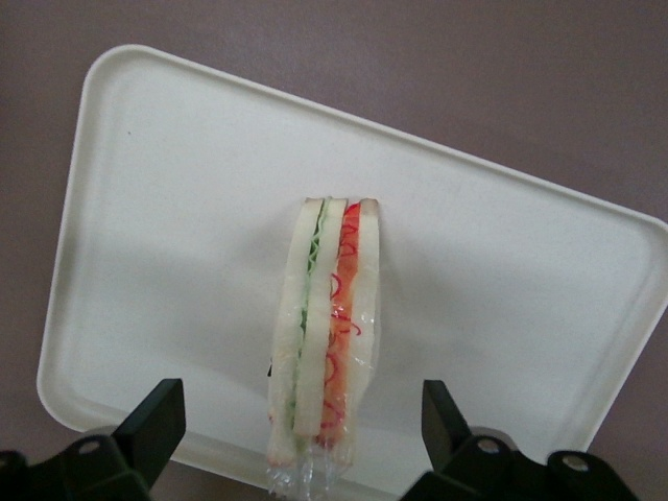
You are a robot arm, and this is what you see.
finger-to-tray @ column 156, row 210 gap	0.167 m.
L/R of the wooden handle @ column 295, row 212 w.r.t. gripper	Not in the image.
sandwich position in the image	column 325, row 335
